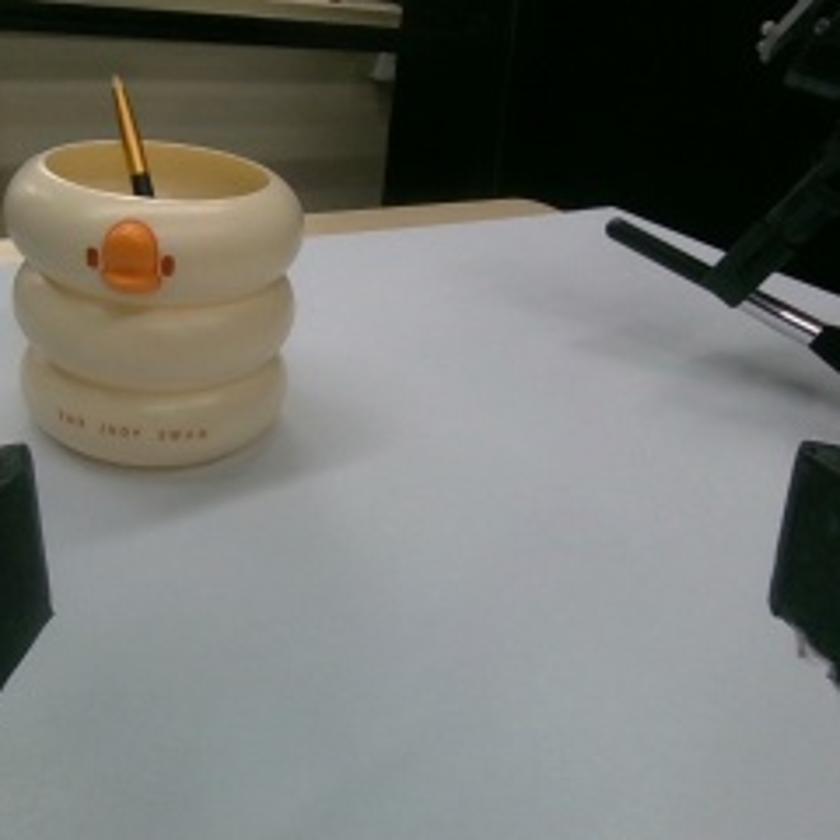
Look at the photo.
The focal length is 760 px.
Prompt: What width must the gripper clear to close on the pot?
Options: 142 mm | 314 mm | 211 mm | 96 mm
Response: 96 mm

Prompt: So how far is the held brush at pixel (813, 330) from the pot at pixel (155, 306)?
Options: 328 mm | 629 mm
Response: 328 mm

